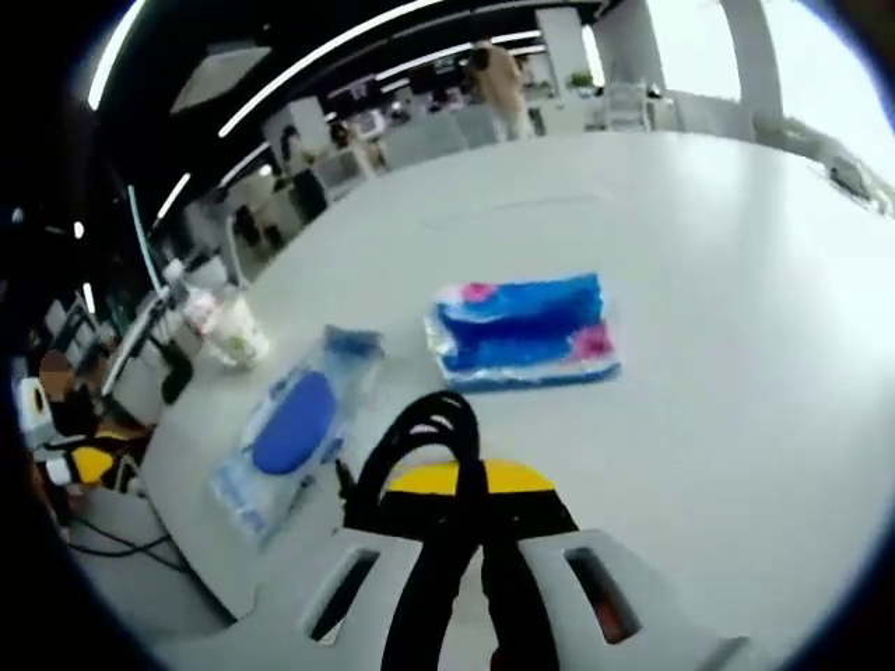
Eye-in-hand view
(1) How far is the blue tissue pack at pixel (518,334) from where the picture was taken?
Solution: 21.3 cm.
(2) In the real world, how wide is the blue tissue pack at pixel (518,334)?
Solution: 13.3 cm.
